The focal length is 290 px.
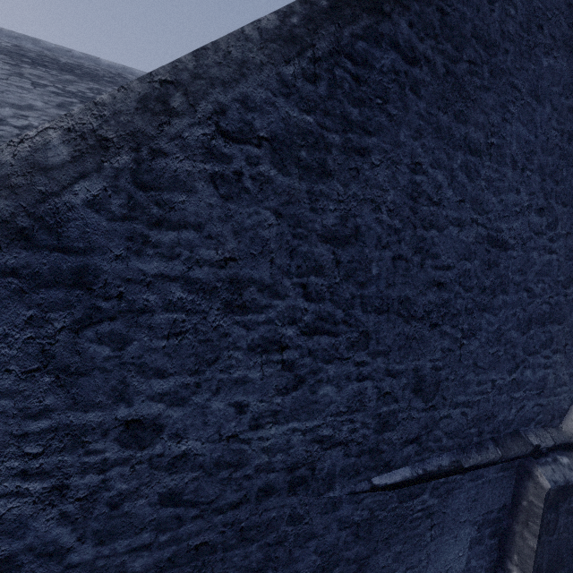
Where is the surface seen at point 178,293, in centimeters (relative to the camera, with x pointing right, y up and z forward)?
(-62, -4, 165)

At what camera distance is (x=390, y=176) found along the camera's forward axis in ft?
7.25

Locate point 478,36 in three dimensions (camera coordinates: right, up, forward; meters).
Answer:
(1.65, 2.14, 2.46)

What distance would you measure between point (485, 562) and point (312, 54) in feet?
18.5

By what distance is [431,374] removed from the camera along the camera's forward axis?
264cm

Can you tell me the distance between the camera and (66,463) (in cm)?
150

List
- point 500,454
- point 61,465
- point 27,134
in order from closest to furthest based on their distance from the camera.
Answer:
point 27,134, point 61,465, point 500,454

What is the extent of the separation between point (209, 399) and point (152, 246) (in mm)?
985

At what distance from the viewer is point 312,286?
2.02 meters

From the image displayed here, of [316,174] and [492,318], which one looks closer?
[316,174]

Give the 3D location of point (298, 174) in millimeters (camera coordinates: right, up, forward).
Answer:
(80, 740, 1888)

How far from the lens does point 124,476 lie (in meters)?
1.63

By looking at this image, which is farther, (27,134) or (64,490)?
(64,490)

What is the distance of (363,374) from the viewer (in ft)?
7.52

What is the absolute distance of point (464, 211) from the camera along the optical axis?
2.60 meters

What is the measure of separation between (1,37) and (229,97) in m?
8.33

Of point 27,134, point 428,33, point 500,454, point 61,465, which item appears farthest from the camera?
point 500,454

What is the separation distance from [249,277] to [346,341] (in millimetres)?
920

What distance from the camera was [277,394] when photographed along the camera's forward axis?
1988mm

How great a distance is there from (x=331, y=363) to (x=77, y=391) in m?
1.57

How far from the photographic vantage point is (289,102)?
181 centimetres

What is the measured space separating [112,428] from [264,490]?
114 centimetres

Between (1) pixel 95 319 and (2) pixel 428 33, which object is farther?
(2) pixel 428 33
